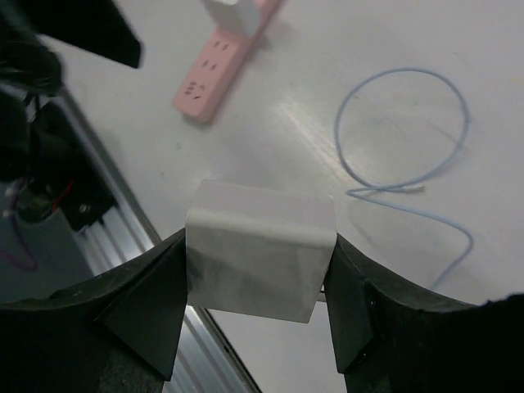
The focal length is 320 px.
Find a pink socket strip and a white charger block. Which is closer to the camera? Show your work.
Pink socket strip: pixel (221, 59), depth ≈ 38.3 cm
White charger block: pixel (260, 245), depth ≈ 11.7 cm
Compare the depths: 11.7 < 38.3
Closer to the camera: white charger block
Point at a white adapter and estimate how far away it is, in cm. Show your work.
Location: (237, 16)
Opposite edges: (212, 18), (260, 18)
Apparent size = 260 - 212 = 48 px
Physical size ≈ 5.6 cm
Distance from the camera = focal length · physical size / apparent size = 320 · 5.6 / 48 = 37.3 cm
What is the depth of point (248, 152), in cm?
38.3
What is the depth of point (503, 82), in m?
0.321
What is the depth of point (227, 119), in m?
0.399
